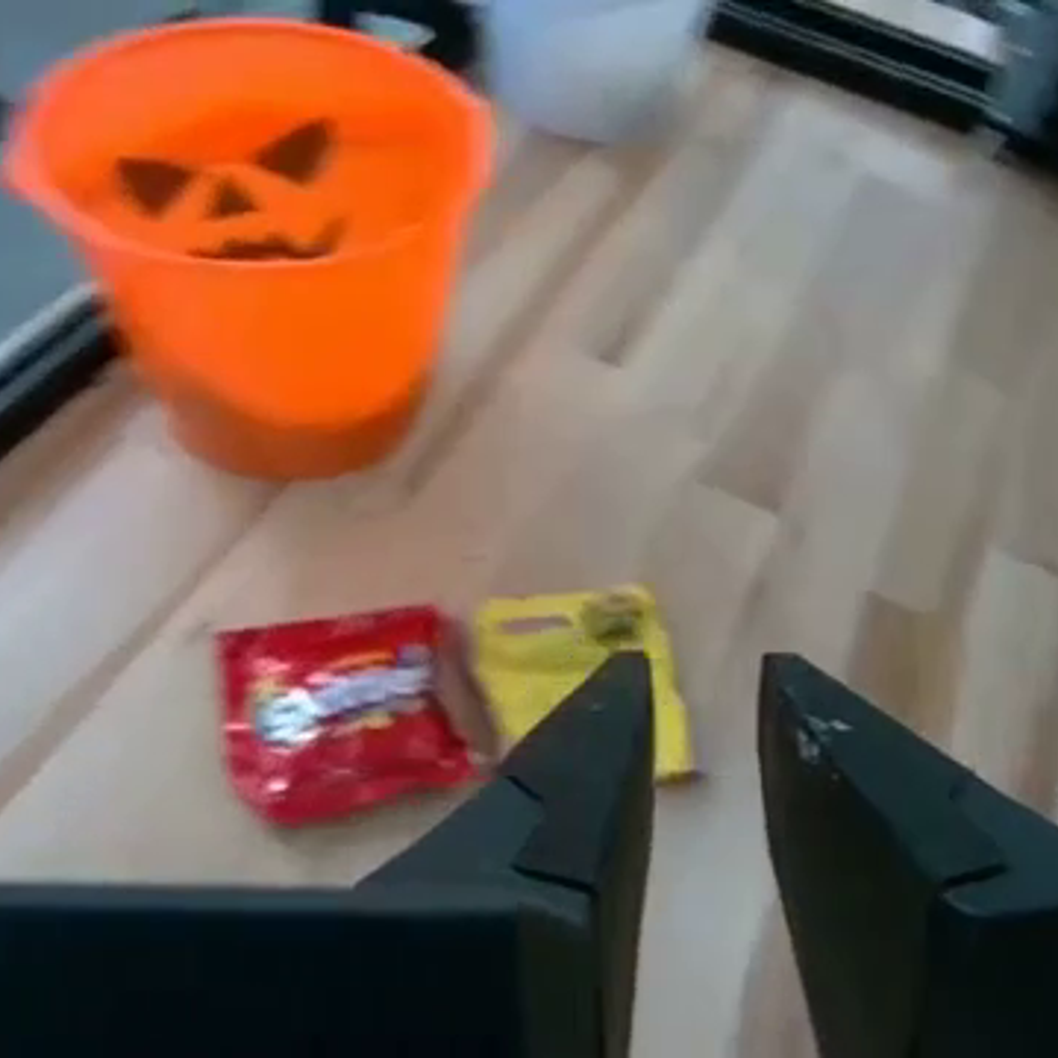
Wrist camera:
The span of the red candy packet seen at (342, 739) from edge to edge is 0.068 m.
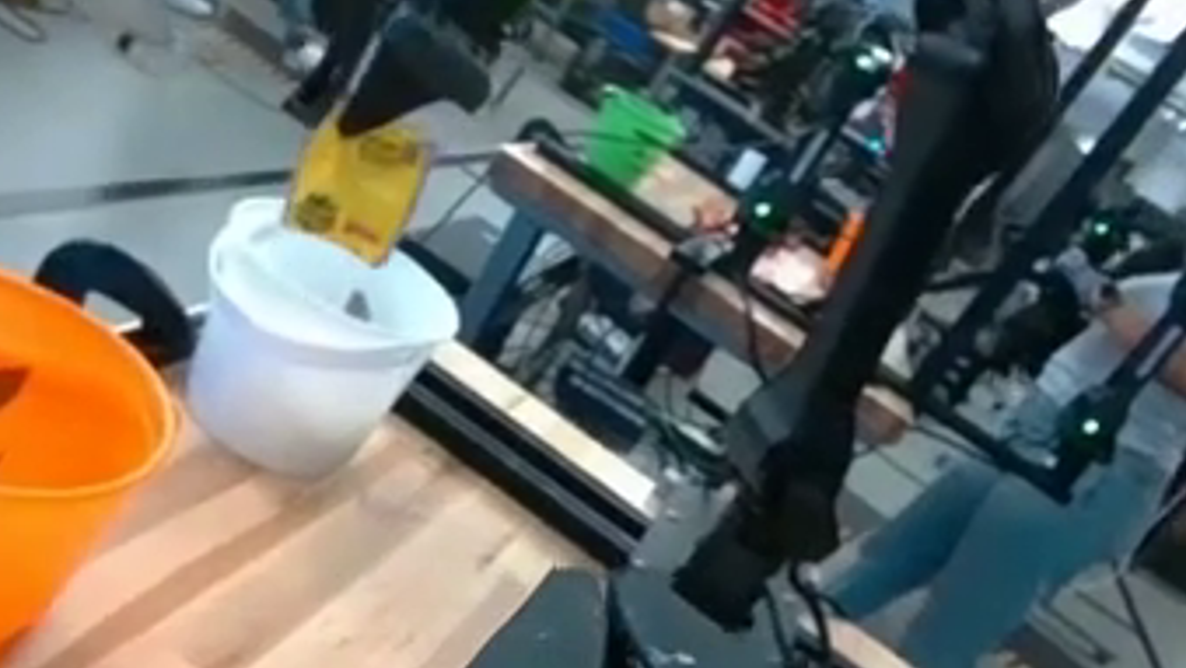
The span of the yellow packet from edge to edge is 0.068 m.
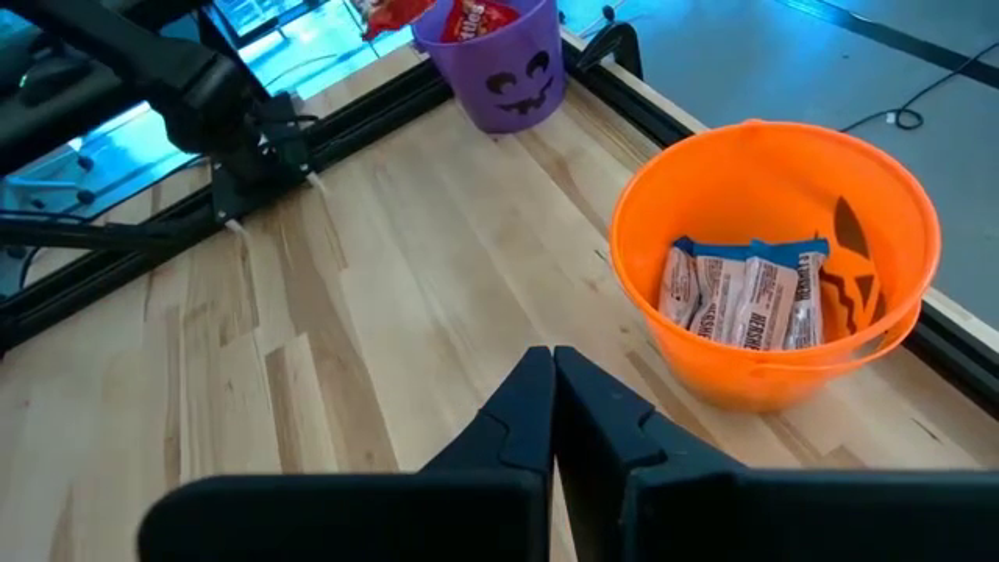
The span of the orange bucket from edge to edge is 0.142 m.
